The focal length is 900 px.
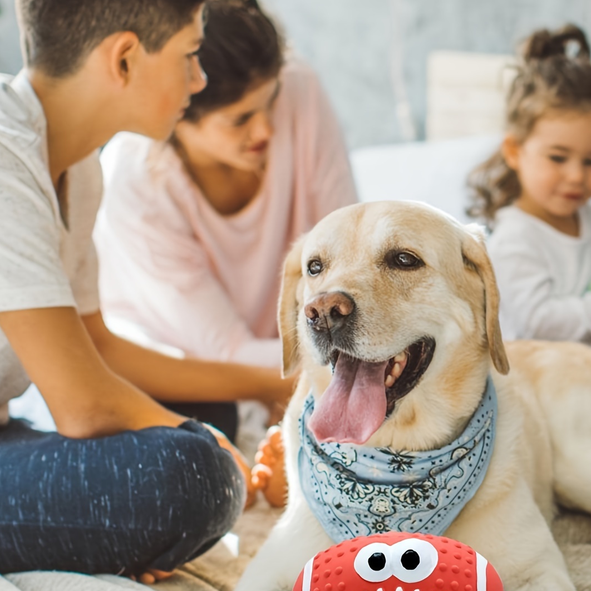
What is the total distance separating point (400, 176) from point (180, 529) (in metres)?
2.11

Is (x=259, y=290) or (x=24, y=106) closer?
(x=24, y=106)

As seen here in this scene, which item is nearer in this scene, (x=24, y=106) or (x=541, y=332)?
(x=24, y=106)

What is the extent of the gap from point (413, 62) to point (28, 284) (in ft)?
10.2

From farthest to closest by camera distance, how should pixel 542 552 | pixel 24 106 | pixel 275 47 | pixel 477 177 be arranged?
pixel 477 177
pixel 275 47
pixel 24 106
pixel 542 552

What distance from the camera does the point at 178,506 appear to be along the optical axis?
1.63 m

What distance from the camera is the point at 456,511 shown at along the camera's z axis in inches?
59.9

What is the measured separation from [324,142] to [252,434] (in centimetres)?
91

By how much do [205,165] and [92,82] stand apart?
88cm

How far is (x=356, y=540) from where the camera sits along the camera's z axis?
1.26 m

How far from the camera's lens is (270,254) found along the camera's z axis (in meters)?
2.77

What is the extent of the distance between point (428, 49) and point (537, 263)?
2.03 meters

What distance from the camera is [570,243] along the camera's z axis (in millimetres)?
2668

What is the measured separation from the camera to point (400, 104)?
445cm

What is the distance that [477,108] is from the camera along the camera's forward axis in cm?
417

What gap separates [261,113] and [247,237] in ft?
1.42

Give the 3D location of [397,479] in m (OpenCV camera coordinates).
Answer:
(0.17, 0.31, 1.51)

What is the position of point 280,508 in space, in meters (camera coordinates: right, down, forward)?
(-0.04, 0.52, 2.19)

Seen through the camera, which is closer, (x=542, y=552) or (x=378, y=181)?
(x=542, y=552)

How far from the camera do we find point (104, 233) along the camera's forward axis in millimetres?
2934

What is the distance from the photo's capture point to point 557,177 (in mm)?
2625

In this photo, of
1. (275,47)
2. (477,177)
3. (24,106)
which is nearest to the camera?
(24,106)

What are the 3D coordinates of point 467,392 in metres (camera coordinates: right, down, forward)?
(0.31, 0.17, 1.58)
